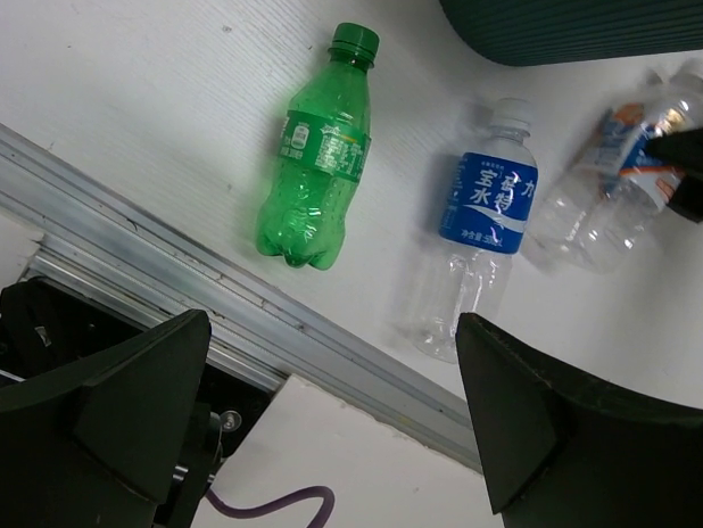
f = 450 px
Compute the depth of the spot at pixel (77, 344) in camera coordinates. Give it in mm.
313 millimeters.
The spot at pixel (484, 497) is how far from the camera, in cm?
48.9 centimeters.
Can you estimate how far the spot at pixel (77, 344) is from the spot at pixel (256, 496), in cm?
20.4 centimeters.
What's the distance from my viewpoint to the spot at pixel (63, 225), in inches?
11.8 inches.
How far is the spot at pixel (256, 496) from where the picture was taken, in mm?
394 millimeters.
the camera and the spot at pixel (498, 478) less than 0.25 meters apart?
Yes.
